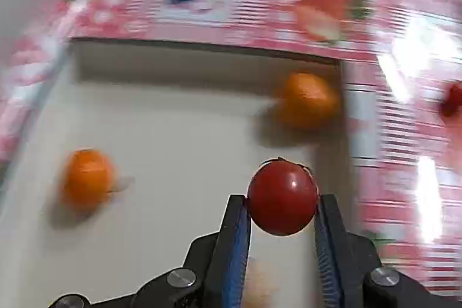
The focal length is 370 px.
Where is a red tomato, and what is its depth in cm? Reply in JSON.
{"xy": [282, 205], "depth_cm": 10.8}
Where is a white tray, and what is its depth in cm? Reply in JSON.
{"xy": [145, 246], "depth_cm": 19.0}
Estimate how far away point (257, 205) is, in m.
0.11
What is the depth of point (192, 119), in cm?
24.7
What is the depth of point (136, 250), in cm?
18.8
